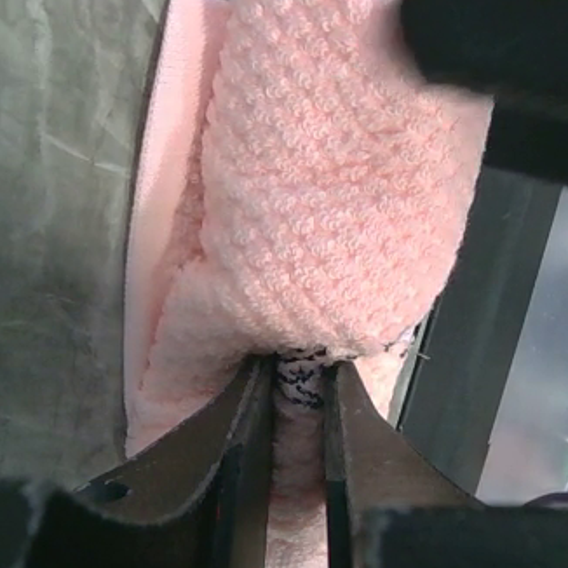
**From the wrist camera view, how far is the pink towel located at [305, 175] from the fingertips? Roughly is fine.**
0.05 m

